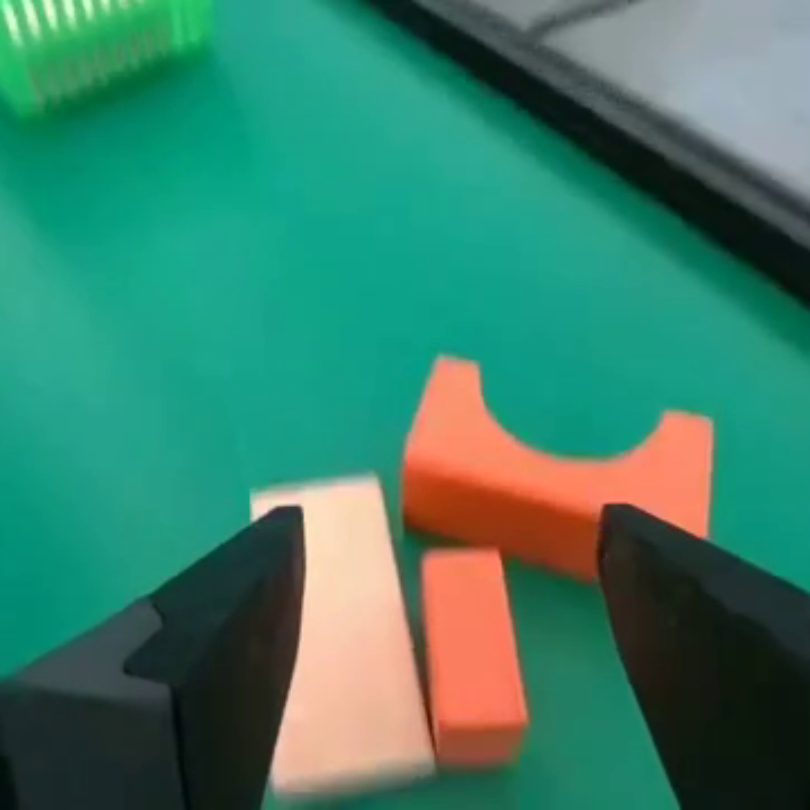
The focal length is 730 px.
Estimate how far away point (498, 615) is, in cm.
13.5
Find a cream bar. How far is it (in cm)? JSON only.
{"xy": [340, 631], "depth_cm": 14.4}
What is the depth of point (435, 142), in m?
0.266
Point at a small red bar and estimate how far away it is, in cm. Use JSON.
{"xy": [471, 653], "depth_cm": 13.0}
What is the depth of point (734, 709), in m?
0.072
